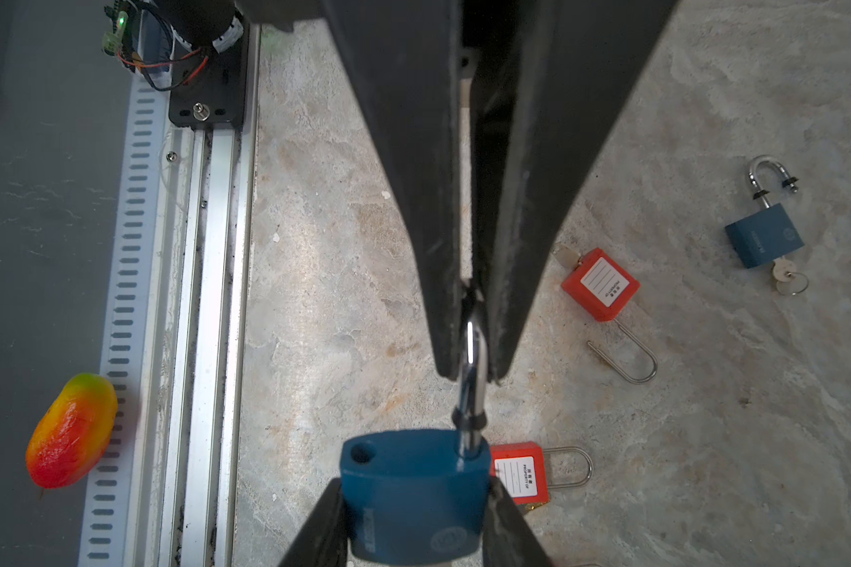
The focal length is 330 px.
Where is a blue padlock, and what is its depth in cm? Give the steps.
Position in the image: (414, 489)
Edges: (344, 501), (487, 494)
Apparent span = √((487 - 344)² + (501 - 494)²) = 143 px
Physical span ≈ 3.3 cm
Depth = focal length × physical span / apparent span = 330 × 3.3 / 143 = 7.6 cm
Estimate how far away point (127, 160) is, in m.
0.329
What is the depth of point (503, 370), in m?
0.075
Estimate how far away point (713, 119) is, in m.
0.308
